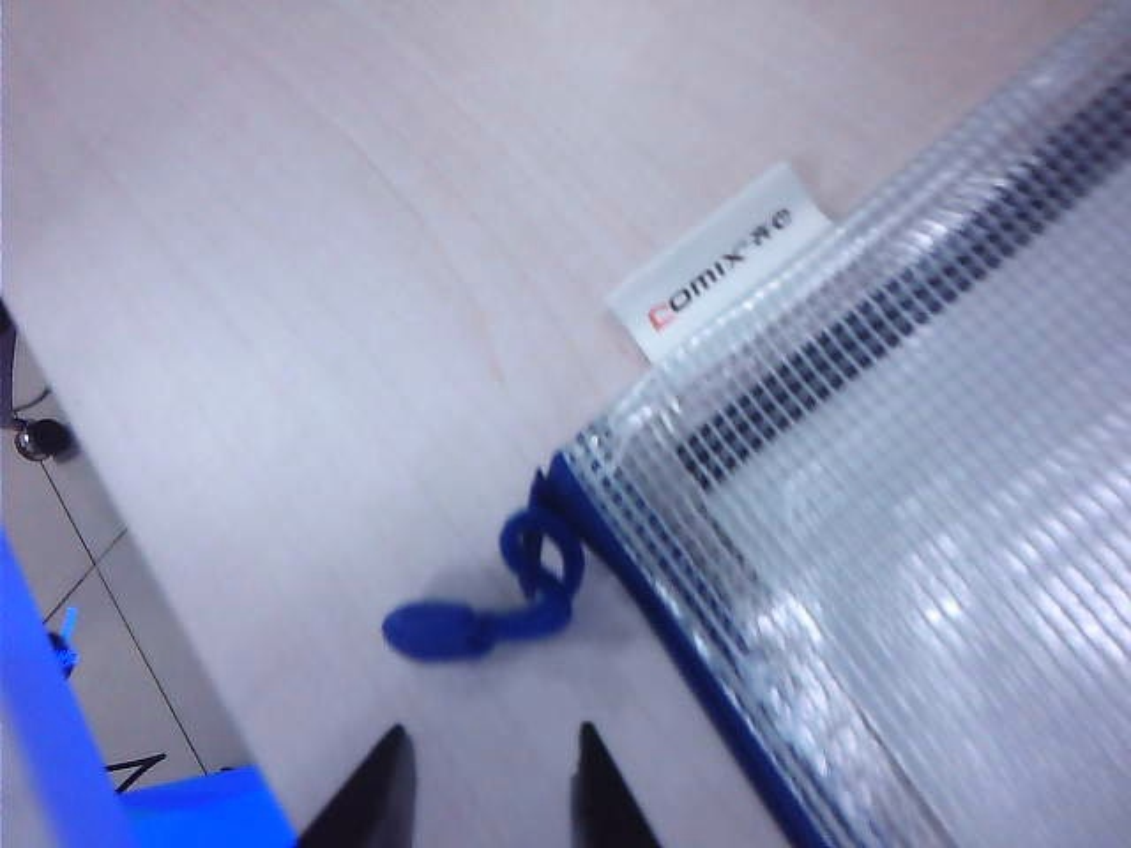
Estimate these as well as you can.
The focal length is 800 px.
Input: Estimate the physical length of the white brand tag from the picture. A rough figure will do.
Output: Roughly 4 cm.
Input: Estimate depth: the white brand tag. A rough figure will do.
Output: The depth is 16 cm.
